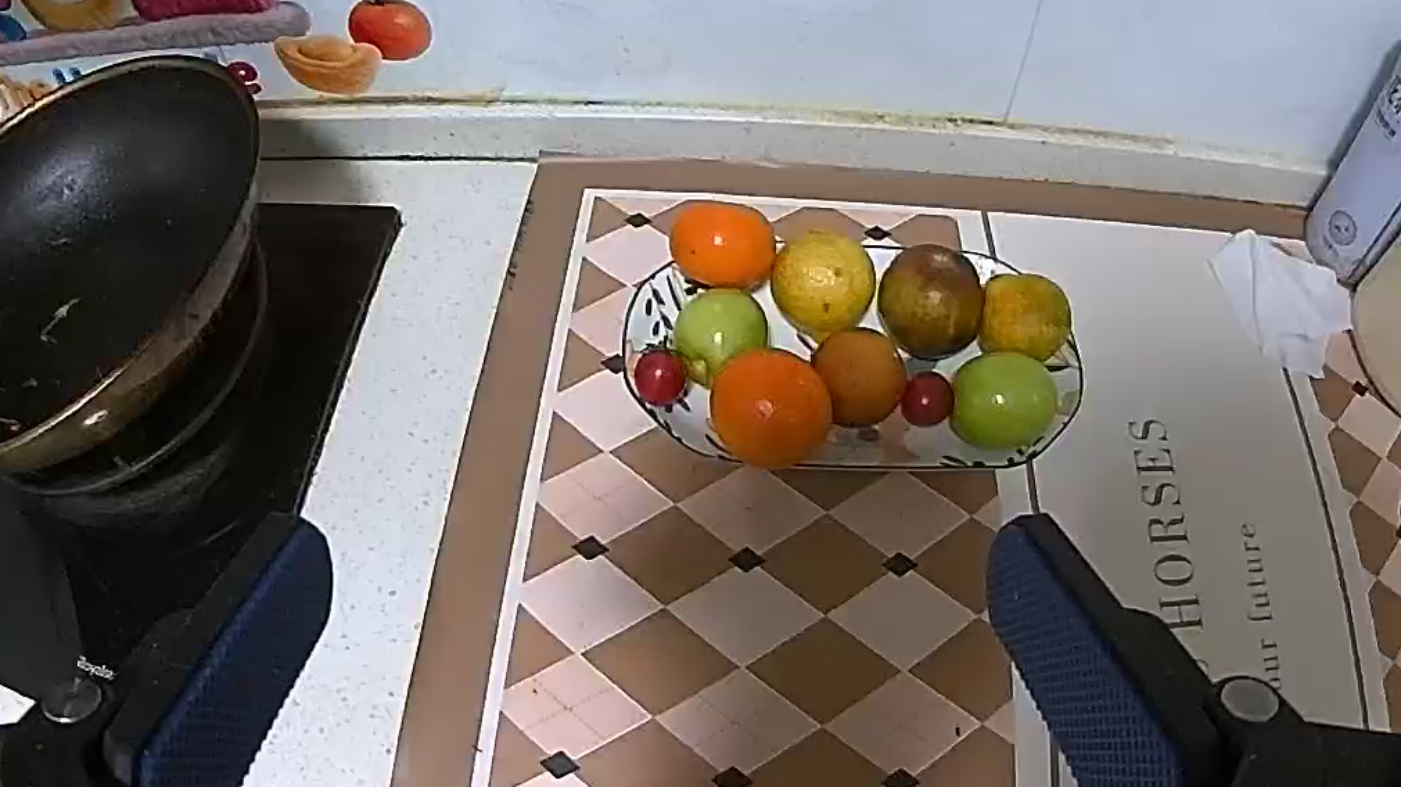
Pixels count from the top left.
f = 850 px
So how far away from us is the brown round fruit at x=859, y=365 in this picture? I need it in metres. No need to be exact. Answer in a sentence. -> The brown round fruit at x=859, y=365 appears at a camera distance of 0.43 m.
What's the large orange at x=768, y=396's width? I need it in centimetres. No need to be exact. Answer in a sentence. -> The real-world width of the large orange at x=768, y=396 is close to 6 cm.
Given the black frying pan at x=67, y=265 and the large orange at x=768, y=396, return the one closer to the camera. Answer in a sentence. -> Looking at the black frying pan at x=67, y=265 and the large orange at x=768, y=396, the camera sits closer to the large orange.
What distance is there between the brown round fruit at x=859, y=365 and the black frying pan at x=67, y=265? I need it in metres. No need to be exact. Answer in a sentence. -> A straight line from the brown round fruit at x=859, y=365 to the black frying pan at x=67, y=265 would be 0.51 m long.
